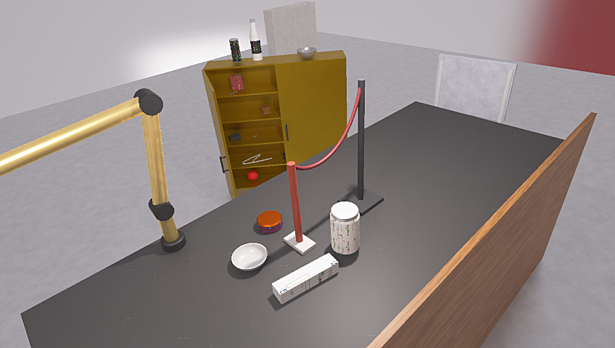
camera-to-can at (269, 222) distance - 1.206 m
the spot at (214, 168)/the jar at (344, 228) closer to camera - The jar at (344, 228)
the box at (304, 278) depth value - 0.992 m
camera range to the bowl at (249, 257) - 1.122 m
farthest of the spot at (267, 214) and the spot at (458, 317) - The spot at (267, 214)
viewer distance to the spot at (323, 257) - 1.050 m
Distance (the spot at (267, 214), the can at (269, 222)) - 0.043 m
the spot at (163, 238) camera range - 1.177 m
